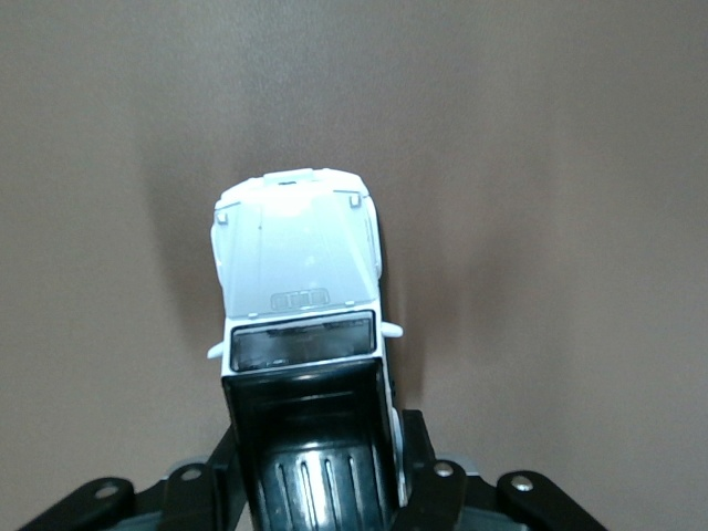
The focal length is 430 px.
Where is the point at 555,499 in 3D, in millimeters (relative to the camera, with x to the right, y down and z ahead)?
(47, 54, 100)

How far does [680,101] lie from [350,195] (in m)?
0.123

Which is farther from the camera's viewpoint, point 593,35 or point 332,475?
point 593,35

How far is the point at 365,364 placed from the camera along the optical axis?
122 mm

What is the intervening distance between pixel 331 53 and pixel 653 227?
5.22 inches

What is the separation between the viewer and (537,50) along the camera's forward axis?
14.5cm

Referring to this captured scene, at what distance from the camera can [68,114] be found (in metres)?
0.142

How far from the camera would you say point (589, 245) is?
0.521 feet

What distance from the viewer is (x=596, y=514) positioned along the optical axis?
0.591 feet

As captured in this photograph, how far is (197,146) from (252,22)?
4.4 cm

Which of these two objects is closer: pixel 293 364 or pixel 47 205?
pixel 293 364

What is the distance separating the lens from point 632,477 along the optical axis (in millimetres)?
177

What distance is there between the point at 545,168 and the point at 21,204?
18.4cm

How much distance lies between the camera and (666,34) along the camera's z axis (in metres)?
0.146

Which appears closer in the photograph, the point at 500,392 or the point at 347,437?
the point at 347,437

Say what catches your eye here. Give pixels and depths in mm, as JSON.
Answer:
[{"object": "jeep", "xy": [295, 266], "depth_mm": 131}]

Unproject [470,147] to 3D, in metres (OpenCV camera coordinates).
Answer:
(0.040, -0.043, 0.150)

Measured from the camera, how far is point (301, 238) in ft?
0.429
